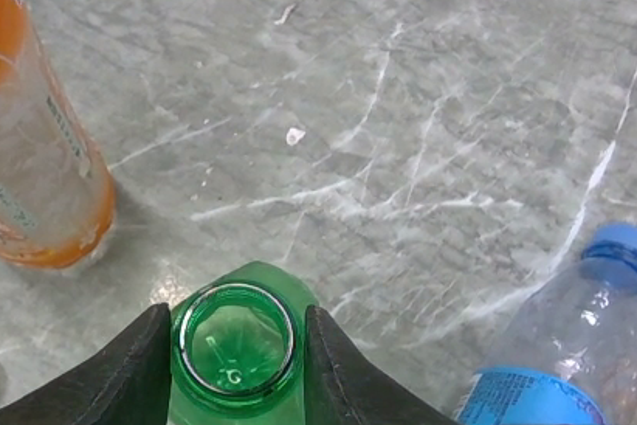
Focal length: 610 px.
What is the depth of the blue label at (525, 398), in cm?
22.3
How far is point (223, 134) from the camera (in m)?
0.316
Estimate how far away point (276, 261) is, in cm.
30.2
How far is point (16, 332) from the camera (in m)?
0.288
